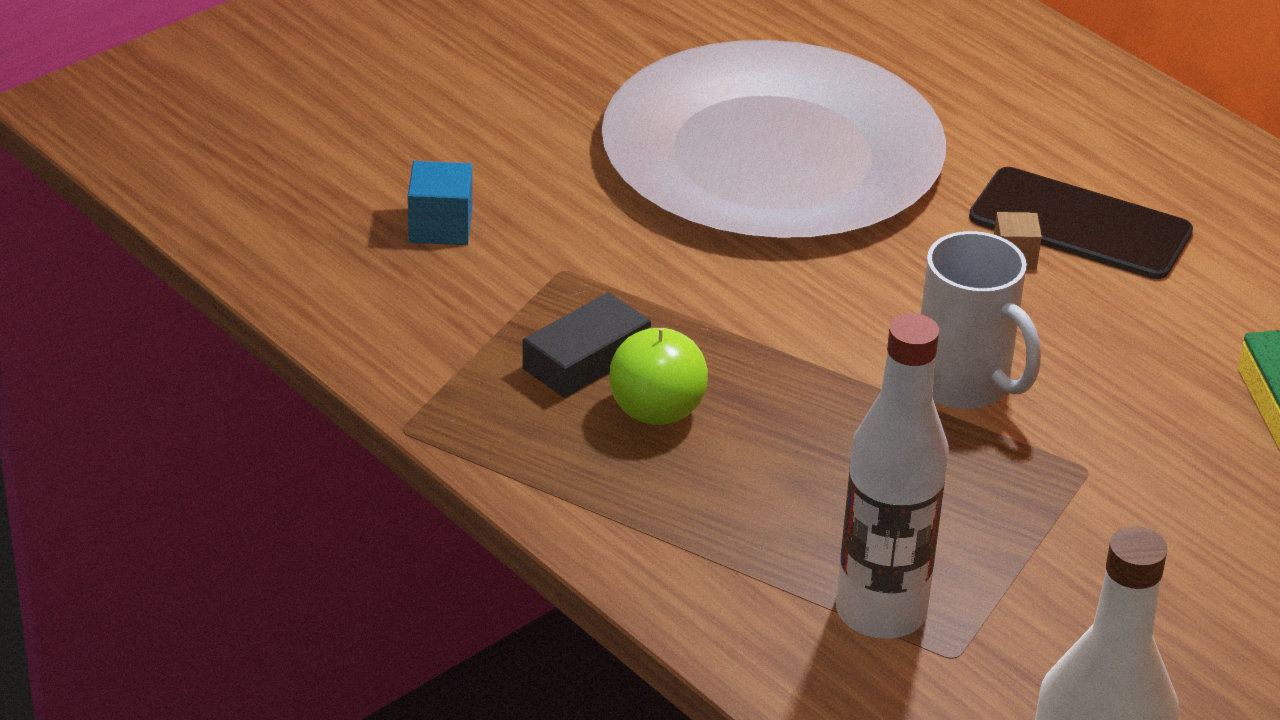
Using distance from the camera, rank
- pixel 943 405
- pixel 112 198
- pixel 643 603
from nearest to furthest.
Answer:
pixel 643 603 → pixel 943 405 → pixel 112 198

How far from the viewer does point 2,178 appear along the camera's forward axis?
2.442 m

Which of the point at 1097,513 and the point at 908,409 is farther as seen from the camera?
the point at 1097,513

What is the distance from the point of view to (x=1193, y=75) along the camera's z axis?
8.049ft

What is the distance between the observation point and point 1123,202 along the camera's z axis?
2320 millimetres

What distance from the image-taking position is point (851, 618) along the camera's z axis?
195.2 centimetres

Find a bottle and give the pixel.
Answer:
[895, 492]

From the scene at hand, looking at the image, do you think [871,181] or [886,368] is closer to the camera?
[886,368]

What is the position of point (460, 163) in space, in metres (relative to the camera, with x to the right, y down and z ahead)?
(-0.134, -0.147, 2.267)

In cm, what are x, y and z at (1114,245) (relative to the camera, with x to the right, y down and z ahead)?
(35.7, -8.6, 227.7)

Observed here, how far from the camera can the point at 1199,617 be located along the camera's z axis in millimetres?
1977

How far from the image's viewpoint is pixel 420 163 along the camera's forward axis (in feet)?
7.431

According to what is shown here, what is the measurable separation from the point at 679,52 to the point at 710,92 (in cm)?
4.7

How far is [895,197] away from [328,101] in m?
0.460

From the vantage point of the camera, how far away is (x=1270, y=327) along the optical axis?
2219 mm

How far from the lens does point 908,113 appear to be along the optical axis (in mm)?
2391

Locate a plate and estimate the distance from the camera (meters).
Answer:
(774, 138), 2.378 meters

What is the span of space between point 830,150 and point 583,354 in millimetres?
351

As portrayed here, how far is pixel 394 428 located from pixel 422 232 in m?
0.213
